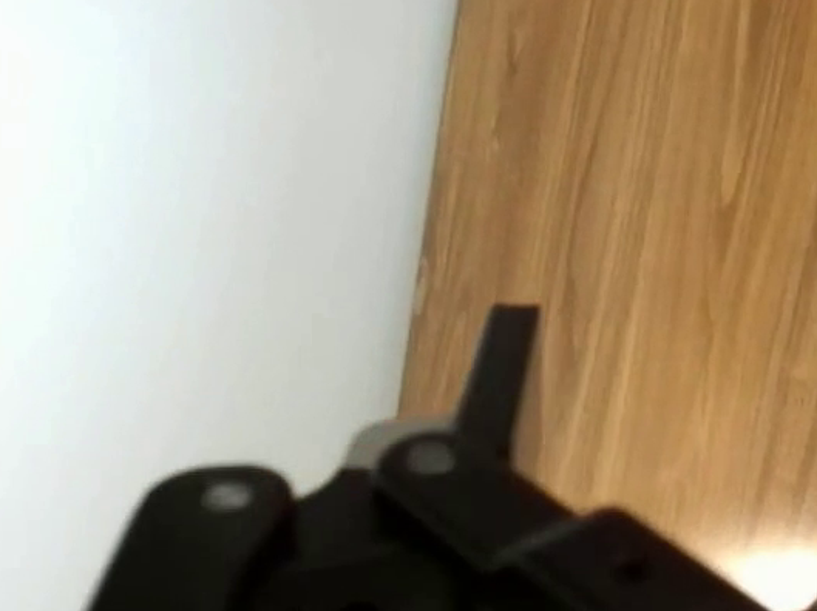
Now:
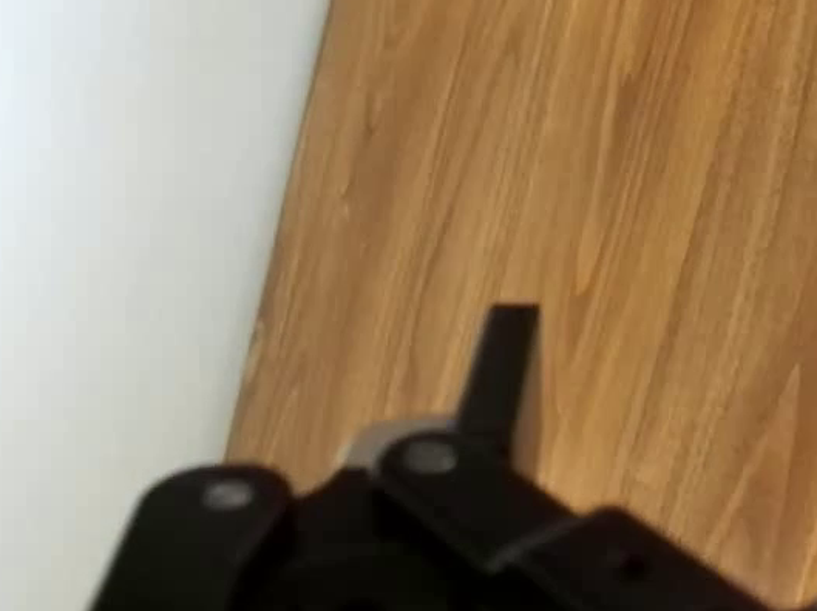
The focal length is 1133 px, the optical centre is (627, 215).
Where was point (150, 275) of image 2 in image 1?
[322, 219]
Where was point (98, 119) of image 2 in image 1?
[264, 76]
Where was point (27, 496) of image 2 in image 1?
[230, 426]
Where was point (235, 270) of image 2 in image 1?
[398, 211]
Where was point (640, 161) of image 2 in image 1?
[776, 71]
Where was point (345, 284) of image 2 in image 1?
[500, 215]
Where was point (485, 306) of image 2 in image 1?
[635, 224]
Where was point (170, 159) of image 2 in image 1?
[331, 109]
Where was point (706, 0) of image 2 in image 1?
out of view
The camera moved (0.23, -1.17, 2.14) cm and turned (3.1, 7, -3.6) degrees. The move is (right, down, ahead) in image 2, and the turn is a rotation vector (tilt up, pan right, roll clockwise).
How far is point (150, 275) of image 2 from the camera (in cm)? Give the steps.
Same point in image 1: (322, 219)
Lens distortion: small
Corrected for the turn = (322, 219) rotated by (-3.1, -7, 3.6) degrees = (166, 257)
Disparity in y = 257 − 275 = -18 px
Pixels from centre = 257 − 215 = 42 px
Depth = (focal length × move down − pixels from centre × move ahead) / disparity = (1133 × (-1.17) − 42 × 2.14) / (-18) = (-1325.61 − 89.88) / (-18) = -1415.49 / (-18) = 78.6 cm
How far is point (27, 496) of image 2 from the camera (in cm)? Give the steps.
Same point in image 1: (230, 426)
Lens distortion: small
Corrected for the turn = (230, 426) rotated by (-3.1, -7, 3.6) degrees = (45, 472)
Disparity in y = 472 − 496 = -24 px
Pixels from centre = 472 − 215 = 257 px
Depth = (focal length × move down − pixels from centre × move ahead) / disparity = (1133 × (-1.17) − 257 × 2.14) / (-24) = (-1325.61 − 549.98) / (-24) = -1875.59 / (-24) = 78.1 cm
